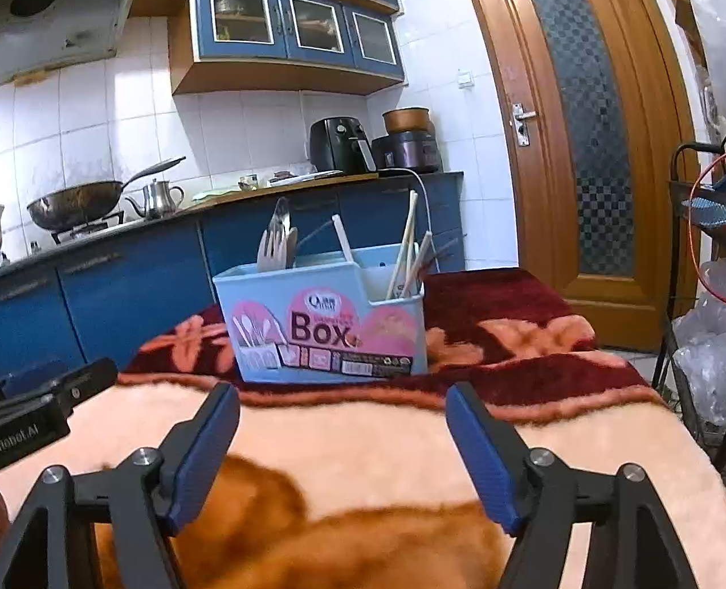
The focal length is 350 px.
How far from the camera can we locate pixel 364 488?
183 mm

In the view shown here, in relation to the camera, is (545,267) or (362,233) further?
(545,267)

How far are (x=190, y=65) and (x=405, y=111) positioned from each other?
3.125 ft

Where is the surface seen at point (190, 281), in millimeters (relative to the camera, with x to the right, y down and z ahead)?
(-432, -33, 804)

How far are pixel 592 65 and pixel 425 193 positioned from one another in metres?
0.923

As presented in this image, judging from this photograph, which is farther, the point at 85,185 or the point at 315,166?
the point at 315,166

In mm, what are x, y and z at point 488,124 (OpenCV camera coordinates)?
(583, -776, 1396)

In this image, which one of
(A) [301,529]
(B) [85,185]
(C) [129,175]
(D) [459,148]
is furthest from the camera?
(D) [459,148]

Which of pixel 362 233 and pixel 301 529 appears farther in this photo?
pixel 362 233

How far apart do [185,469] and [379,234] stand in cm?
122.4

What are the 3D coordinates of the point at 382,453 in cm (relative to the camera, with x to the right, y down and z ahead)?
(1.3, 10.4, 21.1)

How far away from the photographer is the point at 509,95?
1191mm

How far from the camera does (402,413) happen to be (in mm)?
250

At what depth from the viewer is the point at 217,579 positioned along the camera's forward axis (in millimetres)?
121

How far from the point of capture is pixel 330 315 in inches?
11.58

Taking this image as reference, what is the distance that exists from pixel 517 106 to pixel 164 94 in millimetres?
1436

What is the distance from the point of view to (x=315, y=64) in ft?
3.941

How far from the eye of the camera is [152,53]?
0.982 metres

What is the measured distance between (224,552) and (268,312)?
0.672 ft

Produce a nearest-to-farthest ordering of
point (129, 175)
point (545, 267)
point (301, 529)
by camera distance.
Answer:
point (301, 529) → point (129, 175) → point (545, 267)

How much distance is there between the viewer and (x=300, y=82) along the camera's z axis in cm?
137.5

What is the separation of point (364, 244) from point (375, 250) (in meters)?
0.887

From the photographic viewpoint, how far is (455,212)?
161.0cm
